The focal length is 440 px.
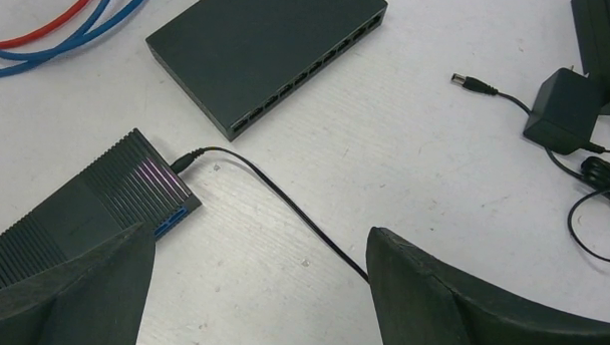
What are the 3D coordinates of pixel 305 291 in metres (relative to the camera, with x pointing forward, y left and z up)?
(0.291, 0.000, -0.080)

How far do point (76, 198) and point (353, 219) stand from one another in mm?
189

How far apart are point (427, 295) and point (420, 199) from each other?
0.226m

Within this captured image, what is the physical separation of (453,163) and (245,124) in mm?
154

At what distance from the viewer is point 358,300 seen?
29.1 cm

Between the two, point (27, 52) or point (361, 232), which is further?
point (27, 52)

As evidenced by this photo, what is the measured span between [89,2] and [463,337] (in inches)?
15.41

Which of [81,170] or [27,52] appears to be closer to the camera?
[81,170]

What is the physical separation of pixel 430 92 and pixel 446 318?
28.0 centimetres

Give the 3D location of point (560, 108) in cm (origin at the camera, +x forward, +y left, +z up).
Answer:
(31.2, -17.4, 4.3)

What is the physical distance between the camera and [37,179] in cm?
30.7

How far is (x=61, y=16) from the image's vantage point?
0.346 m

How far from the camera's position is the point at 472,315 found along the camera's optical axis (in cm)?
7.8

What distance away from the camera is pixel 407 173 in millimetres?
322

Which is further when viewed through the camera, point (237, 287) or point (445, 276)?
point (237, 287)

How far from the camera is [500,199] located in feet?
1.045

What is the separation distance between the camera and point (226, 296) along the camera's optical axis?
288 mm

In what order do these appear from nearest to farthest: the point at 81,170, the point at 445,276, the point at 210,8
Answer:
the point at 445,276 < the point at 81,170 < the point at 210,8

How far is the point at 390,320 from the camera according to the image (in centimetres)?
12.3

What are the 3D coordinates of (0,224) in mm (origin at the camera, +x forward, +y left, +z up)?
(295, 221, -37)

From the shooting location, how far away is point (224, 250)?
29.8cm

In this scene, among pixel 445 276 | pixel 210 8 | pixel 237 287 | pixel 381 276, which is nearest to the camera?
pixel 445 276
